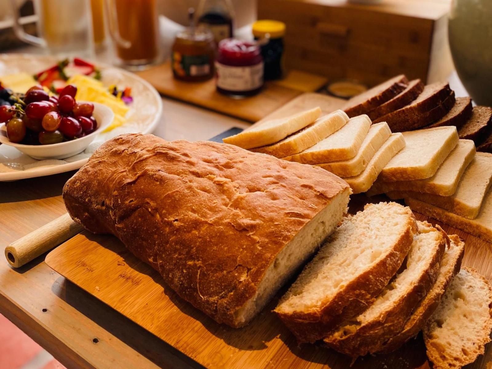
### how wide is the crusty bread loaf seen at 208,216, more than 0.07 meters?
Yes.

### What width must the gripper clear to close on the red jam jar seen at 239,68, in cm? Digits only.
6.5

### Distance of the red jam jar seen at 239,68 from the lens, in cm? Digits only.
98.4

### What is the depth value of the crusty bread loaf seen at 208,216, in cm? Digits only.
65.4

